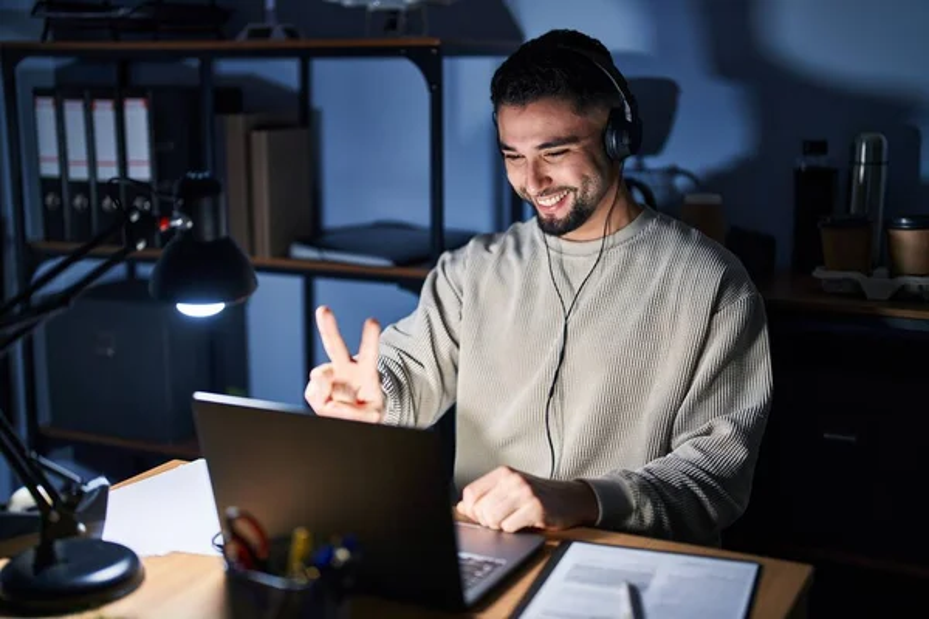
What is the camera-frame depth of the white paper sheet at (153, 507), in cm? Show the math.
Edge pixels: (103, 527), (220, 527)
Actual size across the line of sight ≈ 14.7 cm
Size in pixels = 220 − 103 = 117 px
Focal length ≈ 1180 px
Distance from the camera = focal length × actual size / size in pixels = 1180 × 14.7 / 117 = 148.3 cm
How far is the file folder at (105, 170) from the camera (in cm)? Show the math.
Edge pixels: (94, 98), (105, 223)
Actual size across the line of sight ≈ 28.9 cm
Size in pixels = √((105 − 94)² + (223 − 98)²) = 125 px
Distance from the camera = focal length × actual size / size in pixels = 1180 × 28.9 / 125 = 272.8 cm
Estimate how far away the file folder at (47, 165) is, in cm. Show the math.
Edge pixels: (44, 92), (53, 240)
Actual size across the line of sight ≈ 35.1 cm
Size in pixels = √((53 − 44)² + (240 − 92)²) = 148 px
Distance from the camera = focal length × actual size / size in pixels = 1180 × 35.1 / 148 = 279.9 cm
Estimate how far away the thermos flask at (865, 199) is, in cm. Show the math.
Edge pixels: (880, 133), (873, 267)
Actual size across the line of sight ≈ 25.7 cm
Size in pixels = √((880 − 873)² + (267 − 133)²) = 134 px
Distance from the camera = focal length × actual size / size in pixels = 1180 × 25.7 / 134 = 226.3 cm
